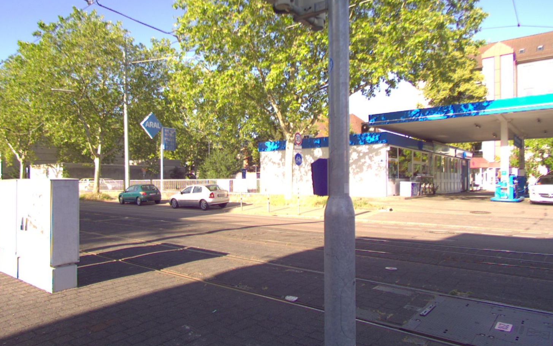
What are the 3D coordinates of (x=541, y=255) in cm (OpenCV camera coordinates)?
(467, 142, 725)

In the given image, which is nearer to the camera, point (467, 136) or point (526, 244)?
point (526, 244)

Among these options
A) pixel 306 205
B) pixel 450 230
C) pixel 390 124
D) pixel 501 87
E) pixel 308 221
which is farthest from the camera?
pixel 501 87

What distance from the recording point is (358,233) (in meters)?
10.5

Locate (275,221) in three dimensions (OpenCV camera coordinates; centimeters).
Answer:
(-5, 179, 1456)

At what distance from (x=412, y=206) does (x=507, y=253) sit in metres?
12.3

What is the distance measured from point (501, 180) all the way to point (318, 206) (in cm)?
3937

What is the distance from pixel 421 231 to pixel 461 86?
46583mm

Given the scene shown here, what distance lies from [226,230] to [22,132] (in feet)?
130

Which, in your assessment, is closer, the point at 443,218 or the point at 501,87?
the point at 443,218

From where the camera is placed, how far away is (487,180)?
50892mm

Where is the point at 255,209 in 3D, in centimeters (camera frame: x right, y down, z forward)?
(-116, 193, 2065)

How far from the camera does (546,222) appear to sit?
44.9ft

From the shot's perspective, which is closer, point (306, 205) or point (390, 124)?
point (306, 205)

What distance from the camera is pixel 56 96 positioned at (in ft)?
86.6

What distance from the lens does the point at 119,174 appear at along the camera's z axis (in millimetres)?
48784

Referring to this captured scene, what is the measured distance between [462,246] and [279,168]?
20.2 metres

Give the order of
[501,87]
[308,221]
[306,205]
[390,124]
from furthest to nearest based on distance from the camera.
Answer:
1. [501,87]
2. [390,124]
3. [306,205]
4. [308,221]

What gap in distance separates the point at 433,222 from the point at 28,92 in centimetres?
2778

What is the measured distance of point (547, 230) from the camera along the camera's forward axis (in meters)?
12.5

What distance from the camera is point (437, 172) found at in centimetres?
3281

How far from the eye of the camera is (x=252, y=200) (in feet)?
79.5

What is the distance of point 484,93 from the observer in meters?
51.4
